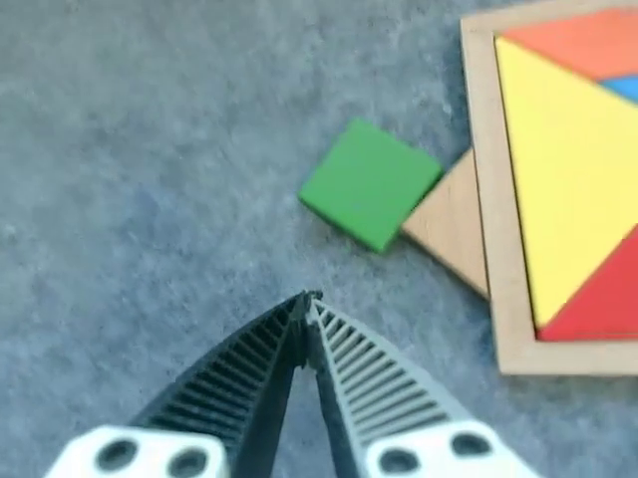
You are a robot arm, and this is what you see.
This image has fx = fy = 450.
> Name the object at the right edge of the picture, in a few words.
A tray of colorful puzzle pieces
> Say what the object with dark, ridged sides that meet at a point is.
It is a gripper with two ridged fingers.
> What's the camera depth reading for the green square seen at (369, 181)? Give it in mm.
152 millimeters.
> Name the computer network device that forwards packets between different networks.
A router
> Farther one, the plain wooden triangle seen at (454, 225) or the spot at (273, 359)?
The plain wooden triangle seen at (454, 225).
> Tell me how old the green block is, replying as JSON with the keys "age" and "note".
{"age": null, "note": "The block's age can't be told from the photo."}
